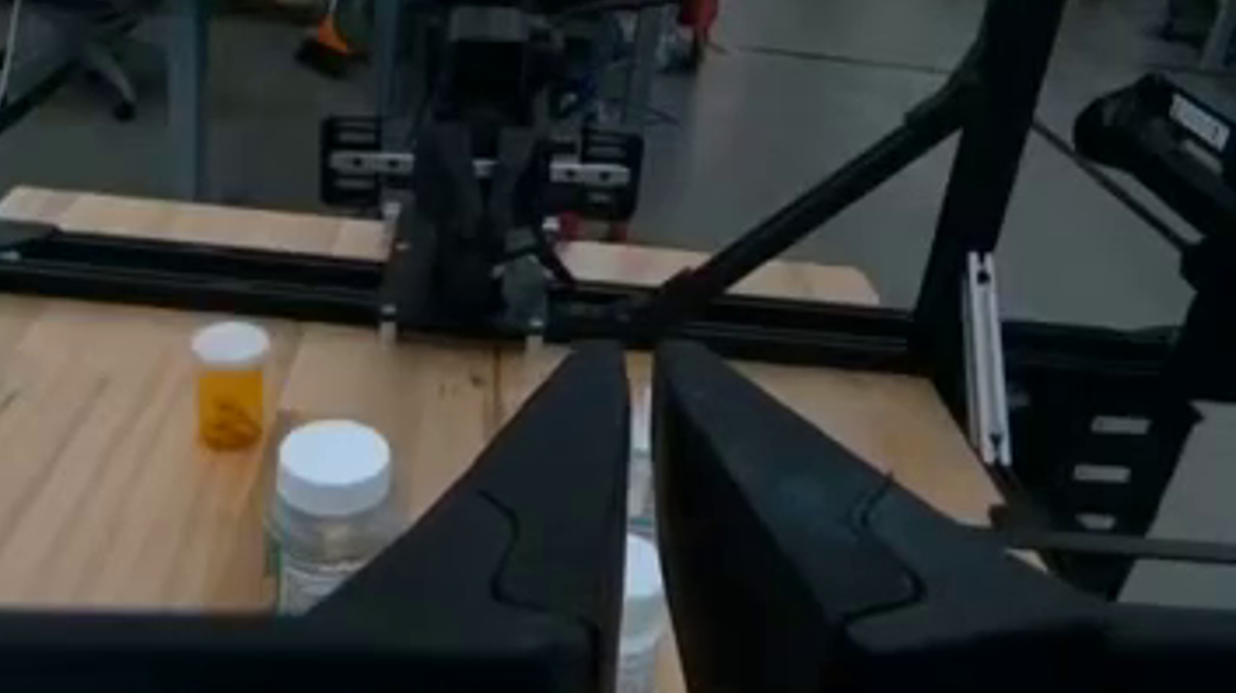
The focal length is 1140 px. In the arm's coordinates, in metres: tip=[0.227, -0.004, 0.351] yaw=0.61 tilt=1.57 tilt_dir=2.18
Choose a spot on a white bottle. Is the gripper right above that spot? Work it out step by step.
White bottle: at (337, 523)
Spot straight below the gripper: below the picture
Offset right in the picture: about -0.074 m
Offset up in the picture: about 0.319 m
Picture right, in the arm's axes = (cos(yaw), sin(yaw)) = (cos(0.61), sin(0.61)) = (0.820, 0.573)
Picture up, in the arm's axes = (-sin(yaw), cos(yaw)) = (-0.573, 0.820)
Move = offset right * picture right + offset up * picture up = -0.074 * (0.820, 0.573) + 0.319 * (-0.573, 0.820) = (-0.243, 0.219) m
Target = tip + move = (0.227, -0.004) + (-0.243, 0.219) = (-0.016, 0.215) m
Distance to move = sqrt((-0.243)^2 + 0.219^2) = 0.327 m
Lined up (within 0.02 m)? 0.327 >= 0.02, so no
